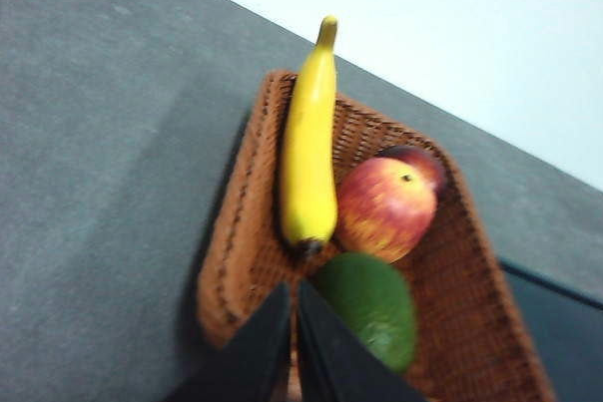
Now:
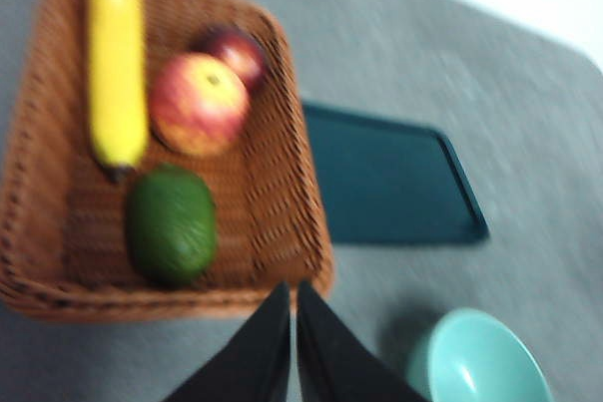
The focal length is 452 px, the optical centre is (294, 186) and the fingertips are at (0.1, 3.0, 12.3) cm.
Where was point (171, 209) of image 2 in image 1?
[372, 286]
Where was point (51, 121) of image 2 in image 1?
[258, 192]
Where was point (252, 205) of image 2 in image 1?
[432, 333]
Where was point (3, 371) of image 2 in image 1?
out of view
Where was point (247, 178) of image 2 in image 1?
[423, 300]
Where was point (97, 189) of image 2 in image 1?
[276, 270]
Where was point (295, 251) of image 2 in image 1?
[498, 390]
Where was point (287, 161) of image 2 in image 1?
[476, 280]
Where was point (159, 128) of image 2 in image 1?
[344, 224]
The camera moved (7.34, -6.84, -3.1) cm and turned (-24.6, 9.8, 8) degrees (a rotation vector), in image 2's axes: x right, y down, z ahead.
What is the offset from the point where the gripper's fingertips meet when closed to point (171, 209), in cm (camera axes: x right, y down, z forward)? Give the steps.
Match in image 1: (372, 286)
Lens distortion: small
Without the rotation = (372, 286) rotated by (24.6, -9.8, -8) degrees = (292, 83)
Disparity in y = 83 - 209 = -126 px
Pixels from centre = 83 - 186 = -103 px
Depth = (focal length × move down - pixels from centre × move ahead) / disparity = (452 × (-6.84) - (-103) × (-3.1)) / (-126) = (-3091.68 - 319.3) / (-126) = -3410.98 / (-126) = 27.1 cm
Right of the camera = (x - centre x) × depth / focal length = (171 - 294) × 27.1 / 452 = -7.4 cm
Down from the camera = (y - centre y) × depth / focal length = (209 - 186) × 27.1 / 452 = 1.4 cm
From the fingertips = (right, down, depth) - fingertips = (-7.4, 1.4, 27.1) - (0.1, 3.0, 12.3) = (-7.5, -1.6, 14.8) cm
Between the fingers? no
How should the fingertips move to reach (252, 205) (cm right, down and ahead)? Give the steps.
Match in image 1: (432, 333)
Lens distortion: small
Without the rotation = (432, 333) rotated by (24.6, -9.8, -8) degrees = (351, 119)
Disparity in x = 351 - 252 = 99 px
Pixels from centre = 351 - 294 = 57 px
Depth = (focal length × move right - pixels from centre × move ahead) / disparity = (452 × 7.34 - 57 × (-3.1)) / 99 = (3317.68 - (-176.7)) / 99 = 3494.38 / 99 = 35.3 cm
Right of the camera = (x - centre x) × depth / focal length = (252 - 294) × 35.3 / 452 = -3.3 cm
Down from the camera = (y - centre y) × depth / focal length = (205 - 186) × 35.3 / 452 = 1.5 cm
From the fingertips = (right, down, depth) - fingertips = (-3.3, 1.5, 35.3) - (0.1, 3.0, 12.3) = (-3.4, -1.5, 23.0) cm
Between the fingers? no
